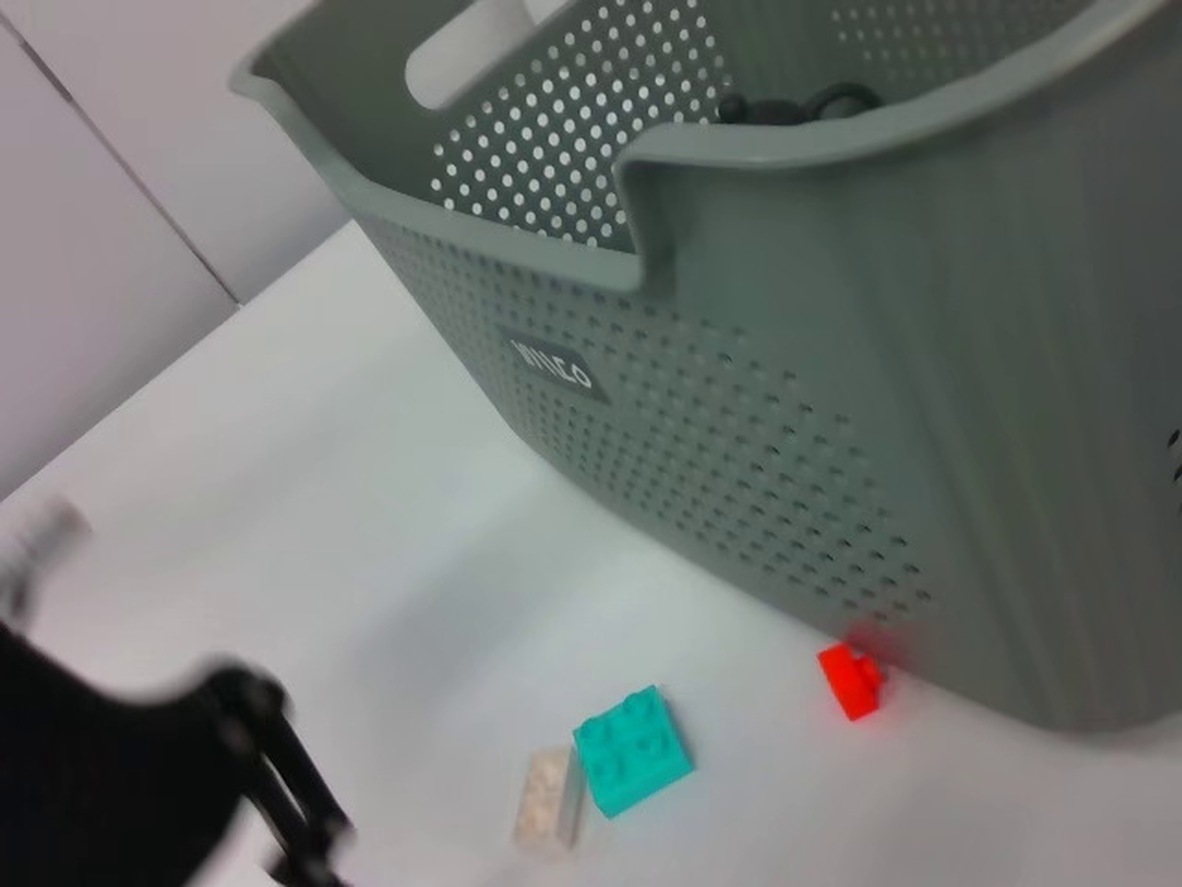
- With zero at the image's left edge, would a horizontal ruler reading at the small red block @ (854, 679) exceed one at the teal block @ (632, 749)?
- Yes
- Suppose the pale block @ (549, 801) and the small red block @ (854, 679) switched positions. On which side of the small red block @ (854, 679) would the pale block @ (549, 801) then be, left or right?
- Right
